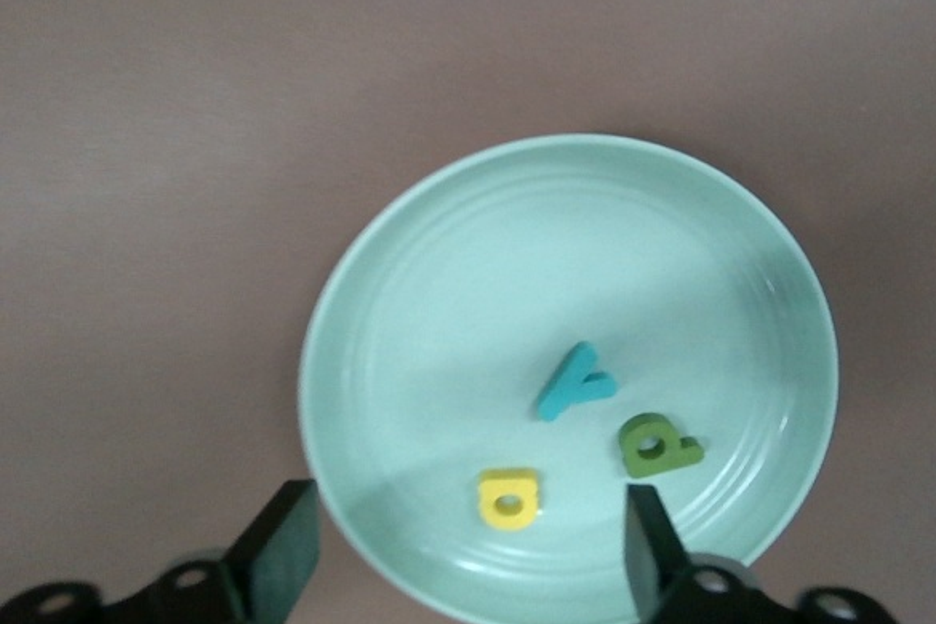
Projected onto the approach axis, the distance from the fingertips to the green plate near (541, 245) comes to 7.8 cm.
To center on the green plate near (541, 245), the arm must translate right.
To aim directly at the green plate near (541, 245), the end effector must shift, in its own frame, up.
